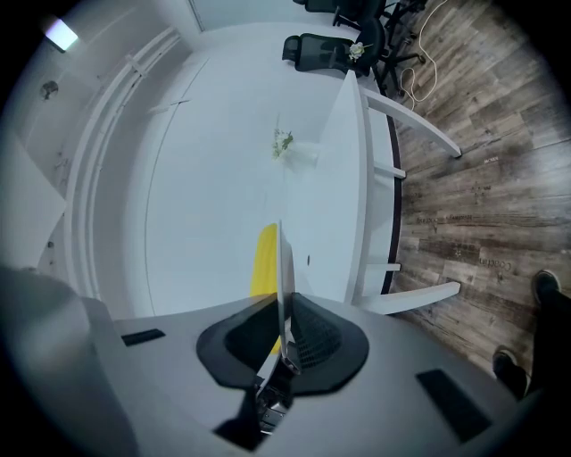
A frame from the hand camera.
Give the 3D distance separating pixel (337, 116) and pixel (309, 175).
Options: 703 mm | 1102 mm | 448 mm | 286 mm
448 mm
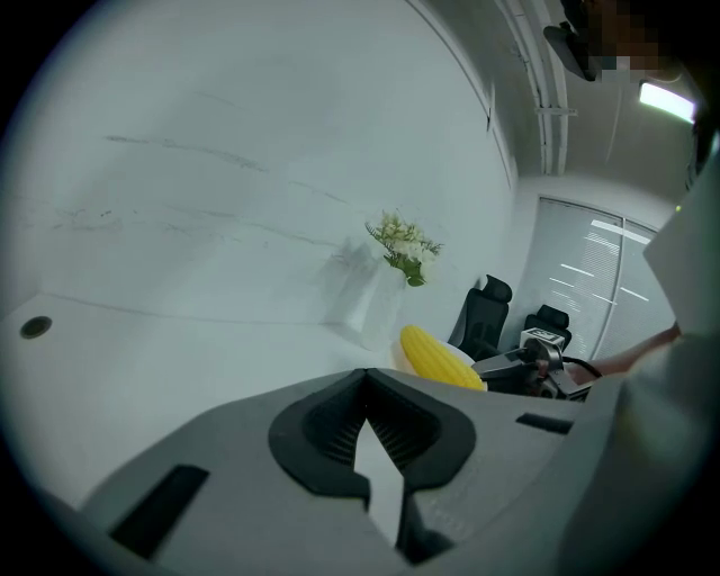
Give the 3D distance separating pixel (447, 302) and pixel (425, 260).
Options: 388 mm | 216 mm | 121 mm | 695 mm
695 mm
